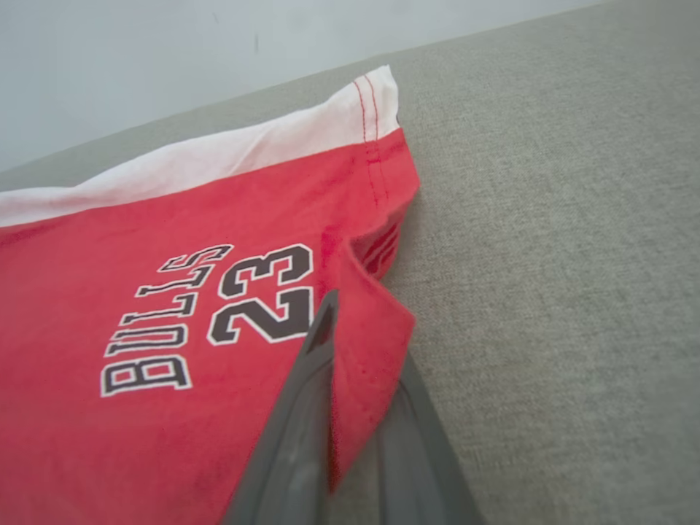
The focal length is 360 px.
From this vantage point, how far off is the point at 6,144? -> Approximately 56.4 centimeters
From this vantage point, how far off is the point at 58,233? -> Approximately 19.1 centimeters
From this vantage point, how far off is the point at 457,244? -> Approximately 13.0 centimeters
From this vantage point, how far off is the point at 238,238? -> Approximately 15.3 centimeters
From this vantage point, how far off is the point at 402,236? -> Approximately 13.9 centimeters
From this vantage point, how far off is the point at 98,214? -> Approximately 19.3 centimeters
